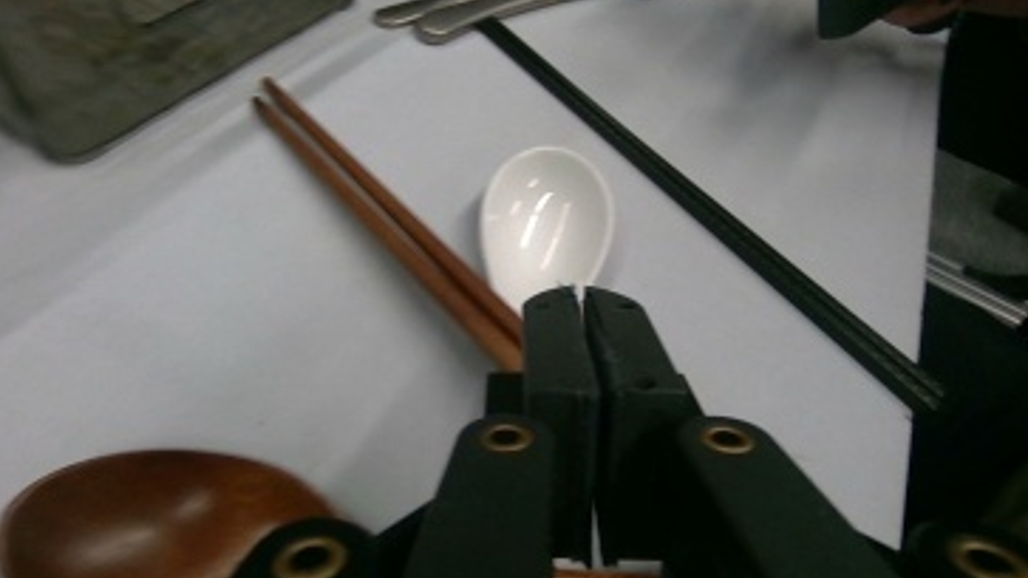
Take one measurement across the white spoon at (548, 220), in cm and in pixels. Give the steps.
True size ≈ 4.7 cm
Endpoints: (481, 248), (610, 196)
Apparent size = √((610 - 481)² + (248 - 196)²) = 139 px
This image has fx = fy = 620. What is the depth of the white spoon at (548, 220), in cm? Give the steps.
Depth = focal length · true size / apparent size = 620 · 4.7 / 139 = 21.0 cm
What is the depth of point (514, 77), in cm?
26.4
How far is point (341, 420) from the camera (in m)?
0.160
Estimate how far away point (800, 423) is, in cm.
18.6
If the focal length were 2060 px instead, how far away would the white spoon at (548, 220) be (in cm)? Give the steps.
Depth = focal length · true size / apparent size = 2060 · 4.7 / 139 = 69.7 cm
